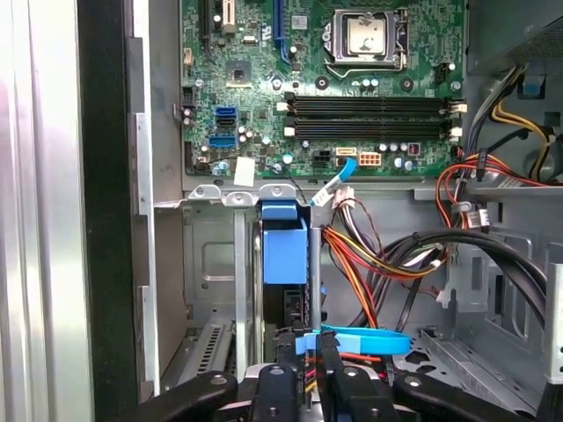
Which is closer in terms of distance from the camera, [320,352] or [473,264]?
[320,352]

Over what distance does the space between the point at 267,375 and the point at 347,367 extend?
2.7 centimetres

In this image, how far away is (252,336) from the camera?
0.179m

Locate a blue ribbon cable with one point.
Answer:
[361,338]

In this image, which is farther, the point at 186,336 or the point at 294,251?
the point at 186,336

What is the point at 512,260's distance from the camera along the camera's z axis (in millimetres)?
226

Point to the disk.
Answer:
[285,251]

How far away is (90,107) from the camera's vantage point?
0.146m

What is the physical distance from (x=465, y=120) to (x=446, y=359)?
0.694ft

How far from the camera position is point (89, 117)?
146mm

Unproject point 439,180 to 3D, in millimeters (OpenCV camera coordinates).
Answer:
(136, -30, 298)

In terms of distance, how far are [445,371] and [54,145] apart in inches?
15.26

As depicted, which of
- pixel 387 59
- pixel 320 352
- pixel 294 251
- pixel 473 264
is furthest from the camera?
pixel 387 59

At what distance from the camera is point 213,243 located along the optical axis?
1.064 feet

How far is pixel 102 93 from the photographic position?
146 mm

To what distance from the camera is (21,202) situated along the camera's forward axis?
1.052 ft

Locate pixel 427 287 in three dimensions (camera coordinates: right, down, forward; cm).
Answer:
(14.1, 7.0, 33.3)

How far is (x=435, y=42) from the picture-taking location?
30.7cm

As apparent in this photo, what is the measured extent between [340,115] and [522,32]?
0.142 metres
